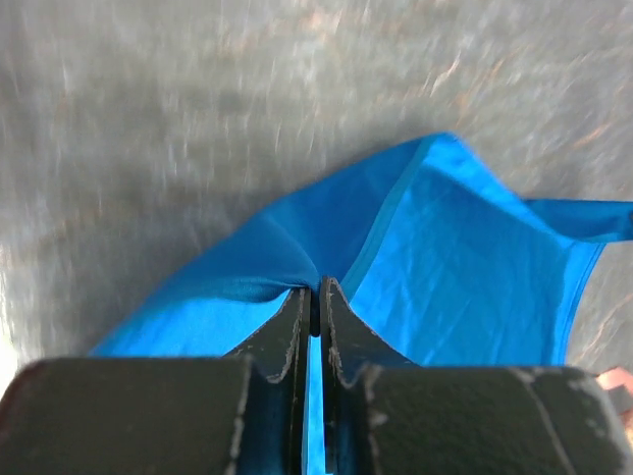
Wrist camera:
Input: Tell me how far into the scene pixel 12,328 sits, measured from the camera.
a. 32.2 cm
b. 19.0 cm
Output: b. 19.0 cm
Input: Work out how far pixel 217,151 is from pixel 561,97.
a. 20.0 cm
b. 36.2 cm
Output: b. 36.2 cm
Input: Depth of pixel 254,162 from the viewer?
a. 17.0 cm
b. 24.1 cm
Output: b. 24.1 cm
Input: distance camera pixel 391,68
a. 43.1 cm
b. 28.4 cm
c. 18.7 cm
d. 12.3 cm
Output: b. 28.4 cm
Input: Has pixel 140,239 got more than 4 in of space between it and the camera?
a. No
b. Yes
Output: b. Yes
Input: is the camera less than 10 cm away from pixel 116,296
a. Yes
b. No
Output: b. No
